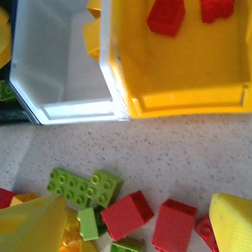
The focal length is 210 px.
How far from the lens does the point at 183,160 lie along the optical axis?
0.707ft

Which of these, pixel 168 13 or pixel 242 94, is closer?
pixel 242 94

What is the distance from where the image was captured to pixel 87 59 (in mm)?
284

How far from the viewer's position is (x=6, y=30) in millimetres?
148

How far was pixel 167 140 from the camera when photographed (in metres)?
0.226

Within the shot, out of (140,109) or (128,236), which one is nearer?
(140,109)

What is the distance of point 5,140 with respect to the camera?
0.332 metres

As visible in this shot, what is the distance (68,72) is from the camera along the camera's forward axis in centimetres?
29.3

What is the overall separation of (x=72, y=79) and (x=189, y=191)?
0.208 meters

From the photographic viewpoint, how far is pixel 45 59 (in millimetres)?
258

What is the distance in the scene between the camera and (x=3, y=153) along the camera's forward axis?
0.328 meters

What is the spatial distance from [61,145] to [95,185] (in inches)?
3.34

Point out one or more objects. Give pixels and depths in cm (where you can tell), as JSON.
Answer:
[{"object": "loose legos", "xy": [123, 212], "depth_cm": 20.1}, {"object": "worktop", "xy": [202, 152], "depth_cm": 20.9}, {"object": "green brick", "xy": [7, 90]}]

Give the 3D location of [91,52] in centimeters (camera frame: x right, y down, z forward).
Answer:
(-4.1, -8.7, 24.4)

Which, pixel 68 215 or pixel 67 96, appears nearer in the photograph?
pixel 68 215

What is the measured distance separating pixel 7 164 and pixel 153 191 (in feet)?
0.769

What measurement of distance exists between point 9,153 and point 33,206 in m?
0.286

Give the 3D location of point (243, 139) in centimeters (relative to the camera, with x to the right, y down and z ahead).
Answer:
(11.5, 1.3, 19.5)
